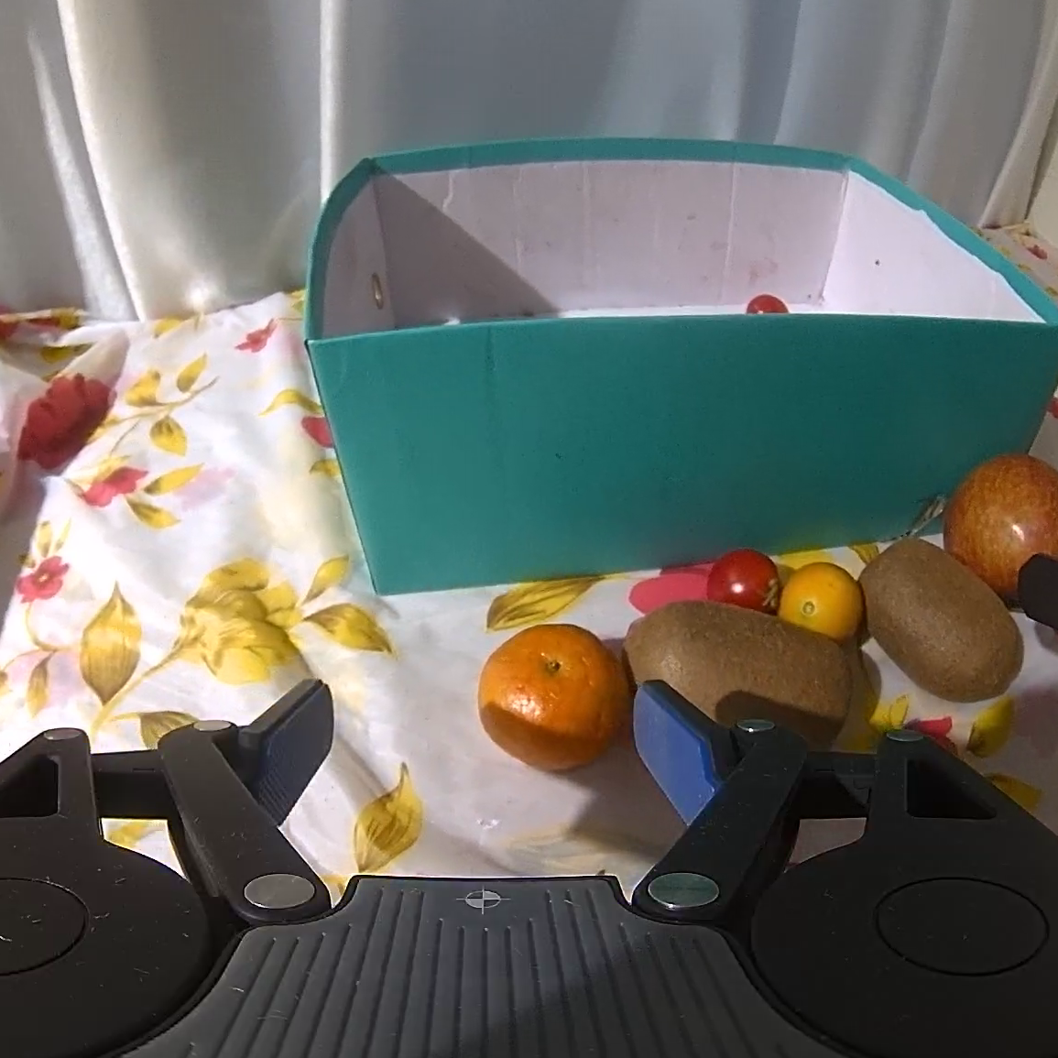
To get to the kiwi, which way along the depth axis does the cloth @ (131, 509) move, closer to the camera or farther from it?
Closer.
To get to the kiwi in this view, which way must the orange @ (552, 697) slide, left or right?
Right.
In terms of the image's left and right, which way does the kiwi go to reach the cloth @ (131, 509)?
Left.
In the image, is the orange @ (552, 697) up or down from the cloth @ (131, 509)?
Down.
